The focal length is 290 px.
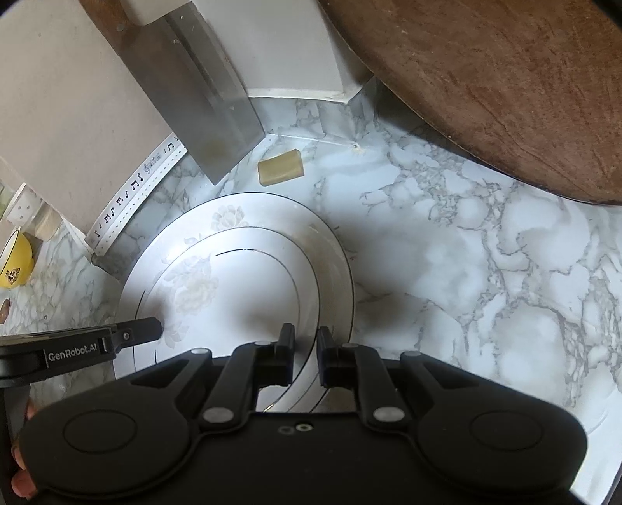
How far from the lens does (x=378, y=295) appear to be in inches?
7.96

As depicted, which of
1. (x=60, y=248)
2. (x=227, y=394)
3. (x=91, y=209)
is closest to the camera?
(x=227, y=394)

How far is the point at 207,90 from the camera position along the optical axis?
252mm

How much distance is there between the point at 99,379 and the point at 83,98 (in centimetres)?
27.8

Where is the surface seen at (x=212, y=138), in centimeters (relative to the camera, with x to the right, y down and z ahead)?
(-10.1, -13.7, 28.5)

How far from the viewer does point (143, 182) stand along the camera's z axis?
260 millimetres

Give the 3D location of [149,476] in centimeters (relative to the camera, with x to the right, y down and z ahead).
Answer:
(-2.6, 3.6, 3.4)

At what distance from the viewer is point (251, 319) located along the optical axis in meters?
0.187

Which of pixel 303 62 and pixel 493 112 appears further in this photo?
pixel 303 62

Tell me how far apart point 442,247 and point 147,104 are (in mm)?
300

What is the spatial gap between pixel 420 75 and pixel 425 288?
164 millimetres

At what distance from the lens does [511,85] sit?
0.451 ft

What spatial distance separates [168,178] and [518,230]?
0.333 m

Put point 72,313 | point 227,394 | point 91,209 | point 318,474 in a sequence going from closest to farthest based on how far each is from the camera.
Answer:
point 318,474, point 227,394, point 91,209, point 72,313

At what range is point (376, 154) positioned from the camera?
26.9 cm

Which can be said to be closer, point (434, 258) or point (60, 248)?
point (434, 258)

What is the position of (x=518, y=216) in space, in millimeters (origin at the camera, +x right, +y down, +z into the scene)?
(180, -41, 194)

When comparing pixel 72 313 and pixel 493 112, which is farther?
pixel 72 313

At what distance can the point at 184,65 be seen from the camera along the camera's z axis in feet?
0.714

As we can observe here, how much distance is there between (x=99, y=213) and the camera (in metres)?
0.233

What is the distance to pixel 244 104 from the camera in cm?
29.2

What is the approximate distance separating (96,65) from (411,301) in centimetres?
33.2

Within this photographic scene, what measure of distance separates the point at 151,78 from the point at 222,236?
17.1 centimetres
